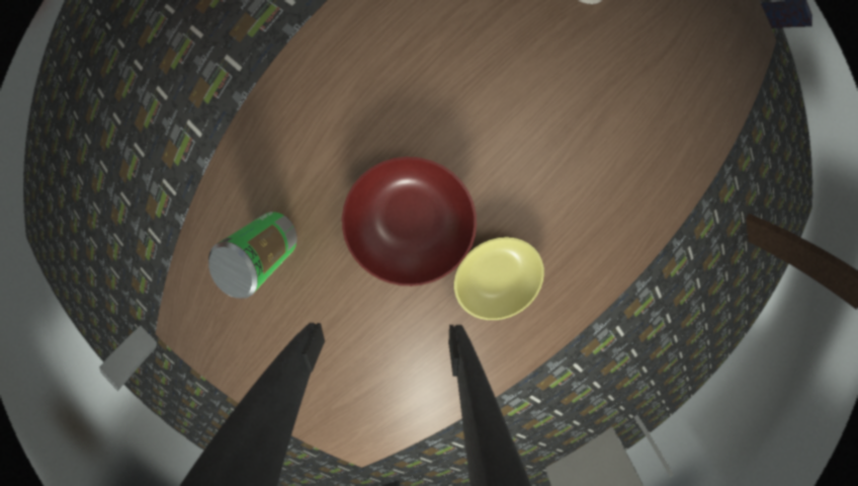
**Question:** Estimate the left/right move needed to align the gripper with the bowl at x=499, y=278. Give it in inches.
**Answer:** 5.1 in to the right, more or less.

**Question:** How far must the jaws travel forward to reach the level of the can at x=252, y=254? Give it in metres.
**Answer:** 0.113 m from the fingertips.

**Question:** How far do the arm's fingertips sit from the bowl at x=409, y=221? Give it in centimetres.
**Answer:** 22.2 cm from the fingertips.

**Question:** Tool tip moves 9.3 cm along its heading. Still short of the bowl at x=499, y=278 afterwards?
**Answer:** Yes

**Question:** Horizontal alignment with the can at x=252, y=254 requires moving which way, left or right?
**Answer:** Going by the photo, left.

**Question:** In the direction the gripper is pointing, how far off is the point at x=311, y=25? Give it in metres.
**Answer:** 0.221 m.

